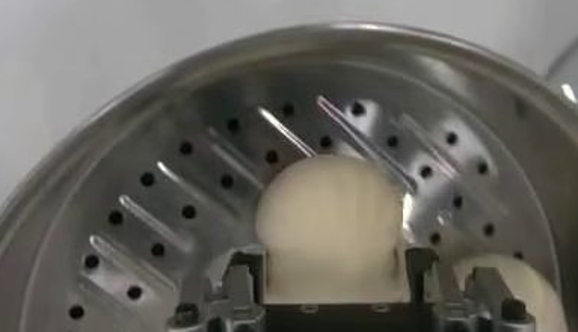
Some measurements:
(1) At what distance from the camera does the spot at column 49, row 9 appear in millimetres?
Solution: 361
(2) Let me check the distance from the spot at column 12, row 39 to the spot at column 370, row 11. [millimetres]
Solution: 267
(3) Can you estimate how far the spot at column 201, row 36 is from the spot at column 150, row 21 in millimetres?
Solution: 39
(4) Checking: how far is the spot at column 73, row 12 from the spot at column 95, row 36 in millimetres?
Solution: 23
(5) Range to the spot at column 370, row 11 in millimetres?
Solution: 394
